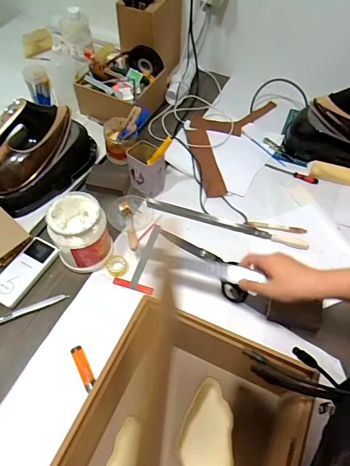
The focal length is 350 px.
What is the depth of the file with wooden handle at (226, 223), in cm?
81.0
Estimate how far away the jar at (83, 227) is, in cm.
70.9
